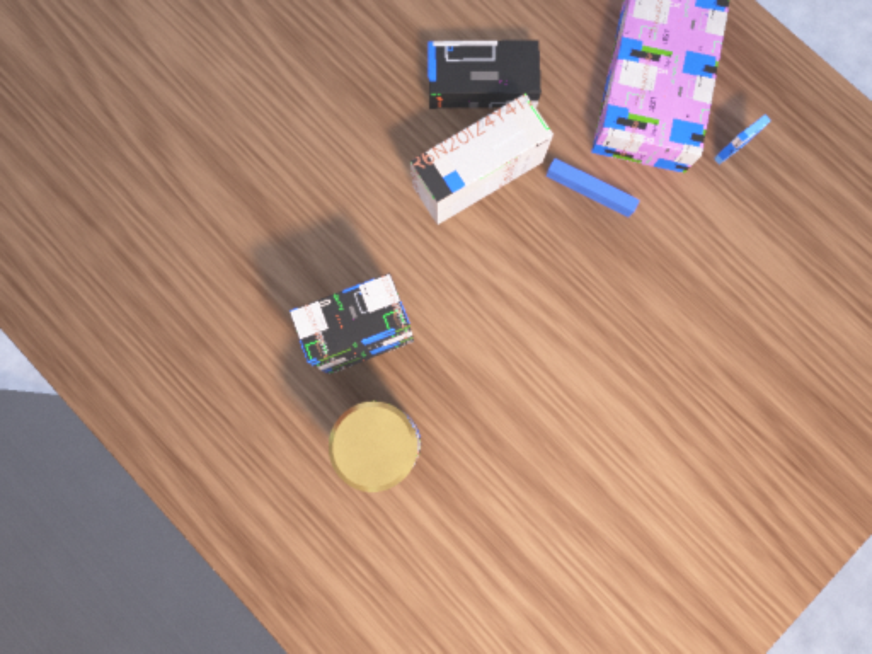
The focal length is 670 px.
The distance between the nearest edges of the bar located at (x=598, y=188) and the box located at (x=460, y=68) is 0.062 m.
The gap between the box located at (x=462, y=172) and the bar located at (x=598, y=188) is 0.009 m.
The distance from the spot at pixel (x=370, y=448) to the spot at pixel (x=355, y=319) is 0.101 m.
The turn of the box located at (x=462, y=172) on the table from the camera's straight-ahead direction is 59 deg.
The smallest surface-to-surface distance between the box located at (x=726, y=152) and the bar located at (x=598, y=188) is 0.093 m.
